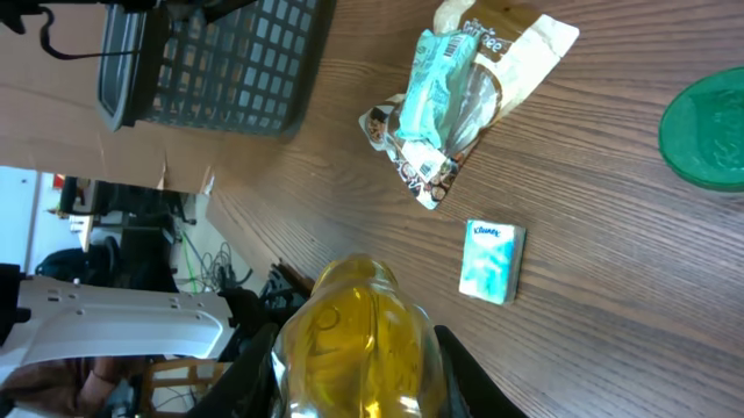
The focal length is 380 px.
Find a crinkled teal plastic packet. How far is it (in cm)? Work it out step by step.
Pixel: (445, 51)
Edge pixels: (422, 138), (450, 32)
Size in pixels = √((450 − 422)² + (138 − 32)²) = 110 px
Physical size ≈ 11.4 cm
Distance = focal length × physical size ÷ size in pixels = 380 × 11.4 ÷ 110 = 39.4 cm
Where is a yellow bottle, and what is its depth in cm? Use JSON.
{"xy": [355, 354], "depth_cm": 7.5}
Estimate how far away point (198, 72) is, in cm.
51.7
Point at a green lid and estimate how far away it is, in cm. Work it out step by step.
Pixel: (701, 128)
Edge pixels: (701, 79), (701, 186)
Size in pixels = 186 − 79 = 107 px
Physical size ≈ 6.1 cm
Distance = focal length × physical size ÷ size in pixels = 380 × 6.1 ÷ 107 = 21.7 cm
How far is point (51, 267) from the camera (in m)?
3.369
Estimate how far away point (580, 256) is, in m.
0.324
